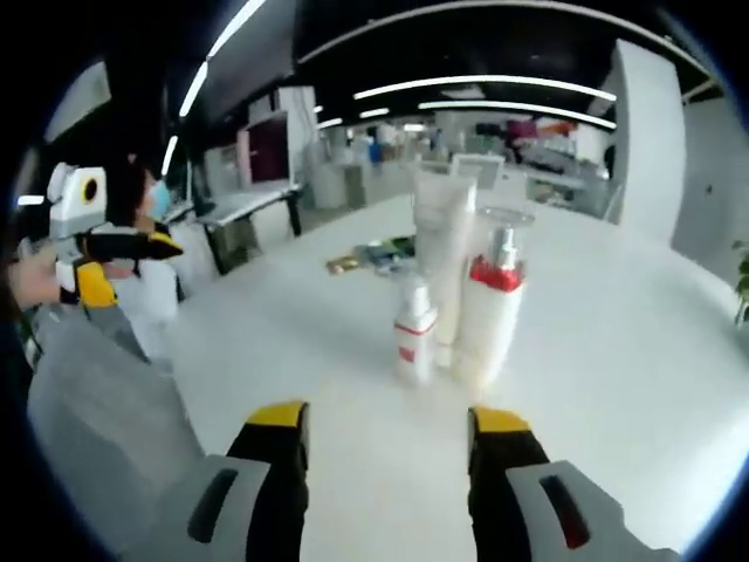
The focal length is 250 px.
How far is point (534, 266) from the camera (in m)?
0.41
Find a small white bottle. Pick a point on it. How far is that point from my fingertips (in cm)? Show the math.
Where the fingertips would meet: at (410, 394), depth ≈ 12.8 cm
Small white bottle: at (417, 316), depth ≈ 18.0 cm
Ahead = object depth - fingertip depth = 18.0 - 12.8 = 5.2 cm
Right of the fingertips ≈ 0.9 cm
Down from the fingertips ≈ -3.8 cm
Total distance = √(ahead² + right² + down²) = √(5.2² + 0.9² + (-3.8)²) = 6.5 cm
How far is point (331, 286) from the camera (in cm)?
40.8
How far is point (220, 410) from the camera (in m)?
0.21
